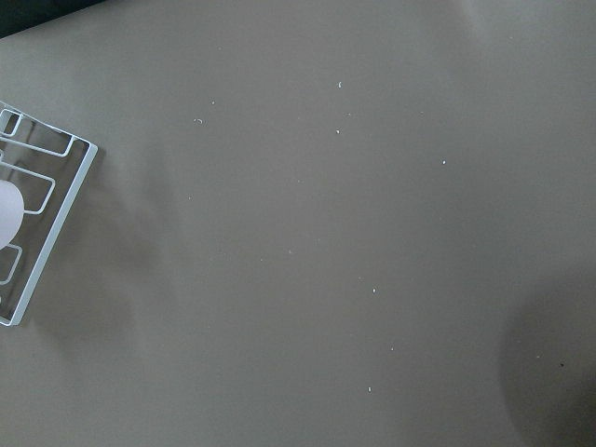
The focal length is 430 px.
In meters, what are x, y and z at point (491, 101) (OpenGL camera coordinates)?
(0.205, 0.132, -0.461)

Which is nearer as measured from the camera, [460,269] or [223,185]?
[460,269]

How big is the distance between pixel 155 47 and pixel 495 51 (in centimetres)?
38.9

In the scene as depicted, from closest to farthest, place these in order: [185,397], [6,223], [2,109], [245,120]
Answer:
[6,223]
[185,397]
[245,120]
[2,109]

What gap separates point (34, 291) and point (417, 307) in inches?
16.78

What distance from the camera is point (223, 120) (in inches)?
19.50

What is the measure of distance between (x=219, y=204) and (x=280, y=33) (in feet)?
0.691

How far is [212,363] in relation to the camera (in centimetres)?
45.8

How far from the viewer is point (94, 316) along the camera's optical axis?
48.2 centimetres

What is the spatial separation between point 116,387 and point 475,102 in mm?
492

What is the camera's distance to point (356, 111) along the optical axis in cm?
47.8

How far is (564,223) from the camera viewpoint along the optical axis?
0.434 m

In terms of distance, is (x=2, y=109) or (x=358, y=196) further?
(x=2, y=109)

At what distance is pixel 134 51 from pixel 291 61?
0.192 meters

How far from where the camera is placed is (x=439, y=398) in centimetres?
42.6

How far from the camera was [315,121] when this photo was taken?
48.2 centimetres

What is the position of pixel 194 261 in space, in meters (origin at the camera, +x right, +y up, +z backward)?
(-0.115, -0.039, -0.476)

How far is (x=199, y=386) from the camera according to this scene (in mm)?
456

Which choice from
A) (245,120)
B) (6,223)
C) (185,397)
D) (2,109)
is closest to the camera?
(6,223)

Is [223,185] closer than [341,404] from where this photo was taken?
No

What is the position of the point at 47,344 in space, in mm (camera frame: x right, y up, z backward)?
(-281, -132, -484)

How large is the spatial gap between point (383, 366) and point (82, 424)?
32.8 centimetres

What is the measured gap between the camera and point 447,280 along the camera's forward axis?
440 mm
